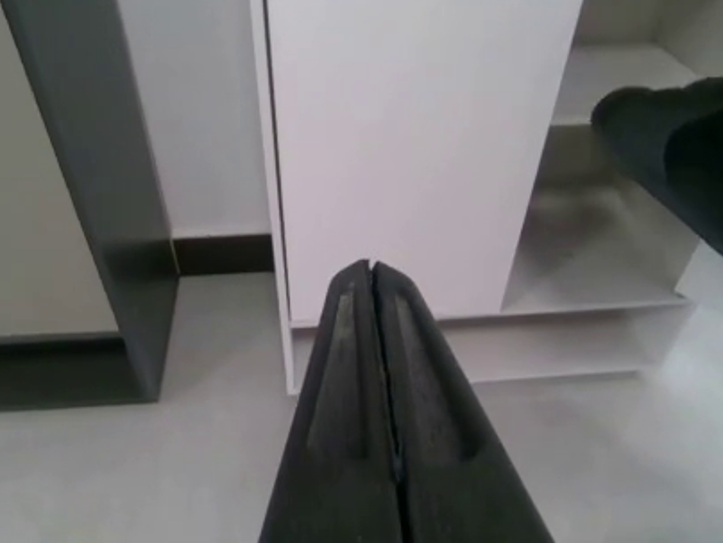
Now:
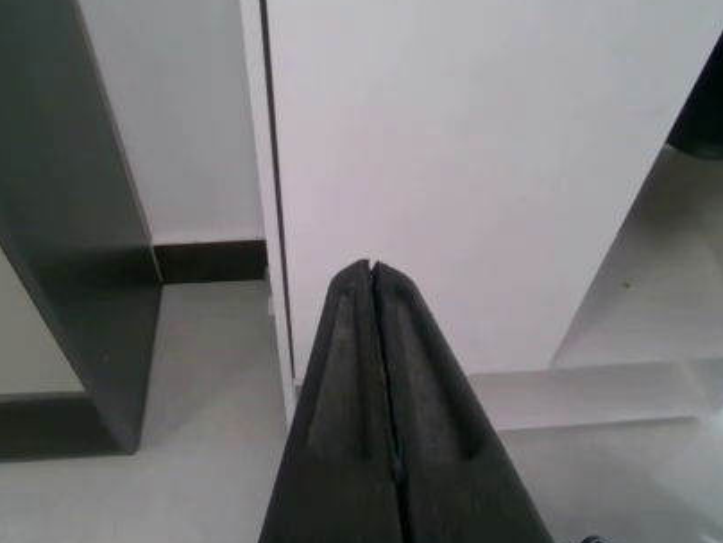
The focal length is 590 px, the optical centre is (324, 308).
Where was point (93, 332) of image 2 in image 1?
[128, 286]
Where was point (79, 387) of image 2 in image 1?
[115, 330]
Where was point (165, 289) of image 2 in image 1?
[181, 280]
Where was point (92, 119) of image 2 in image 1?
[131, 122]
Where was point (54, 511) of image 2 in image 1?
[86, 449]
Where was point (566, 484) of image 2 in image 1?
[527, 426]
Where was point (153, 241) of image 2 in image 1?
[172, 234]
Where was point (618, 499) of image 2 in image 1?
[573, 437]
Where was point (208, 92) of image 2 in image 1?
[223, 105]
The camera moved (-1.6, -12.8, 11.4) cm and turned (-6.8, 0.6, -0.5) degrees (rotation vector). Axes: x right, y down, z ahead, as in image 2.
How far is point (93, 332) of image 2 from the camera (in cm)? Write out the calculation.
Same point in image 1: (128, 286)
Lens distortion: small
Corrected for the turn = (128, 286) rotated by (6.8, -0.6, 0.5) degrees = (119, 213)
Parallax in y = 213 - 332 = -119 px
Pixels from centre = 213 - 308 = -95 px
Depth = (focal length · move down - pixels from centre · move ahead) / parallax = (590 · (-12.8) - (-95) · 11.4) / (-119) = (-7552 - (-1083)) / (-119) = -6469 / (-119) = 54.4 cm
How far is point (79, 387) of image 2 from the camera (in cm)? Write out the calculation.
Same point in image 1: (115, 330)
Lens distortion: small
Corrected for the turn = (115, 330) rotated by (6.8, -0.6, 0.5) degrees = (108, 258)
Parallax in y = 258 - 387 = -129 px
Pixels from centre = 258 - 308 = -50 px
Depth = (focal length · move down - pixels from centre · move ahead) / parallax = (590 · (-12.8) - (-50) · 11.4) / (-129) = (-7552 - (-570)) / (-129) = -6982 / (-129) = 54.1 cm
